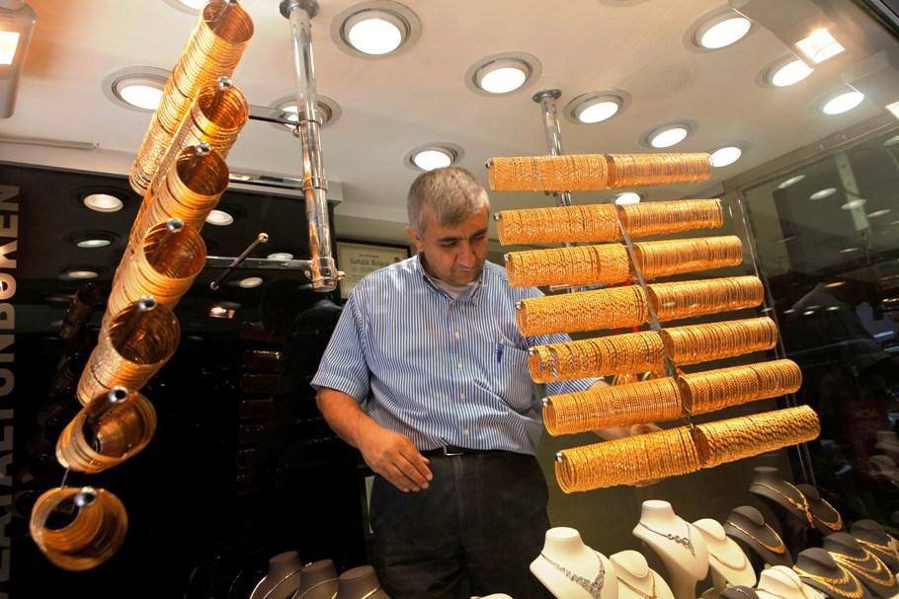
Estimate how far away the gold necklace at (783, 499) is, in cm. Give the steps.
Opposite edges: (751, 483), (812, 518)
Real size ≈ 12.8 cm
Apparent size = √((812 − 751)² + (518 − 483)²) = 70 px
Focal length ≈ 520 px
Distance from the camera = focal length × real size / apparent size = 520 × 12.8 / 70 = 95.1 cm
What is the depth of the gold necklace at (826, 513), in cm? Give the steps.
Opposite edges: (820, 497), (831, 532)
Real size ≈ 6.8 cm
Apparent size = √((831 − 820)² + (532 − 497)²) = 37 px
Distance from the camera = focal length × real size / apparent size = 520 × 6.8 / 37 = 95.6 cm
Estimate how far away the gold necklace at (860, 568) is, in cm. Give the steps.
Opposite edges: (829, 551), (898, 586)
Real size ≈ 12.1 cm
Apparent size = √((898 − 829)² + (586 − 551)²) = 77 px
Distance from the camera = focal length × real size / apparent size = 520 × 12.1 / 77 = 81.7 cm
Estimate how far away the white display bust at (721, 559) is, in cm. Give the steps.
Opposite edges: (712, 518), (734, 586)
Real size ≈ 10.7 cm
Apparent size = √((734 − 712)² + (586 − 518)²) = 71 px
Distance from the camera = focal length × real size / apparent size = 520 × 10.7 / 71 = 78.4 cm
